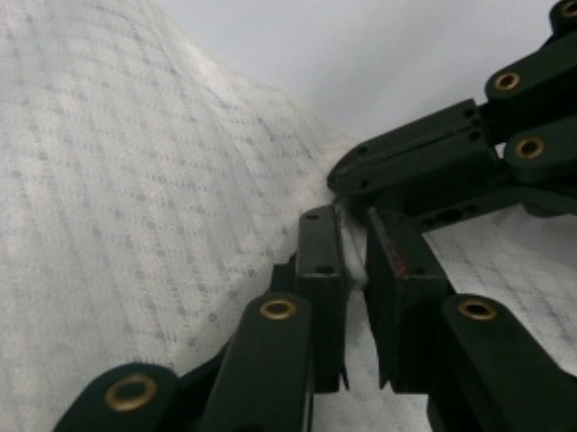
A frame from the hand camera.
Question: Give me the range from the camera to pixel (x=2, y=296).
Answer: Approximately 10.5cm.

Question: What is the distance between the camera and the cloth at (x=68, y=183)?
Answer: The depth is 11.5cm.

Question: Quick one: pixel (x=361, y=274) nearer the lens than pixel (x=127, y=246)? (Y/N)
Answer: Y

